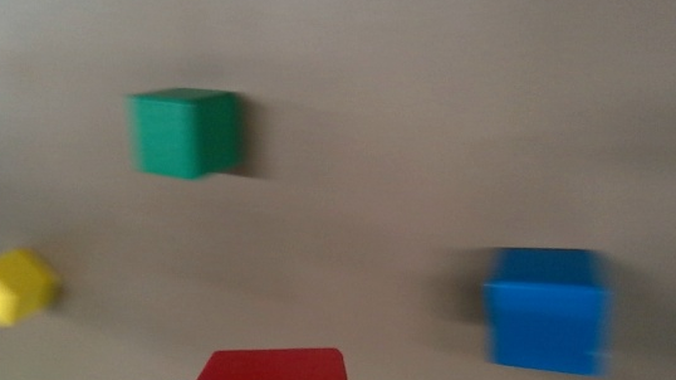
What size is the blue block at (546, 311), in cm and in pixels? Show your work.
Actual size ≈ 6.3 cm
Opposite edges: (545, 369), (548, 250)
Apparent size = √((548 − 545)² + (369 − 250)²) = 119 px
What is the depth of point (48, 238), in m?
0.459
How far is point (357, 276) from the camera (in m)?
0.329
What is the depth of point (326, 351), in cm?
18.0
